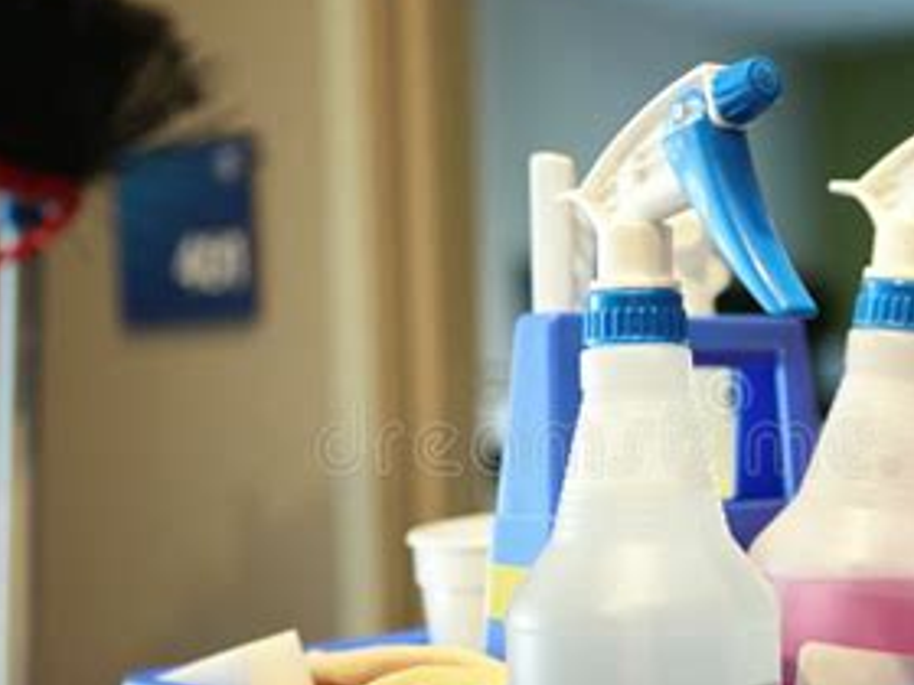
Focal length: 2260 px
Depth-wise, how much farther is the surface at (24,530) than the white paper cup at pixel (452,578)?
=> Around 29.9 centimetres, I think.
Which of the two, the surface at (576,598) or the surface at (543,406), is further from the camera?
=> That's the surface at (543,406).
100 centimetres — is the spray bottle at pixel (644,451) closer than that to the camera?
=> Yes.
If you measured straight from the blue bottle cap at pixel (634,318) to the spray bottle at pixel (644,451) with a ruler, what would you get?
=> Straight line: 4.3 centimetres.
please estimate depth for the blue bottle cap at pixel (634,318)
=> The camera is 72.7 centimetres from the blue bottle cap at pixel (634,318).
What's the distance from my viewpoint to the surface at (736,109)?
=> Maybe 71.2 centimetres.
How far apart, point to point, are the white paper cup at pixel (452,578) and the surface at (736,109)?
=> It's about 26.6 centimetres.
